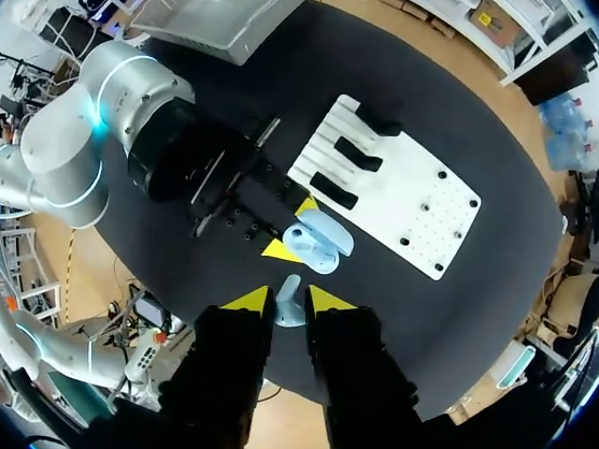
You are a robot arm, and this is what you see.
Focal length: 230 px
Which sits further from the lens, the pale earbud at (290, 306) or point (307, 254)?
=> point (307, 254)
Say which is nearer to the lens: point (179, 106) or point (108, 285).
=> point (179, 106)
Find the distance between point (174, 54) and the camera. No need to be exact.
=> 32cm
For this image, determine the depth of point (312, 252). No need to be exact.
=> 18cm
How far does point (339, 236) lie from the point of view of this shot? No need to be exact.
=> 17cm
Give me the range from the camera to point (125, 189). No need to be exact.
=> 35cm
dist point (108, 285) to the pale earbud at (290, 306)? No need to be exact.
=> 188cm
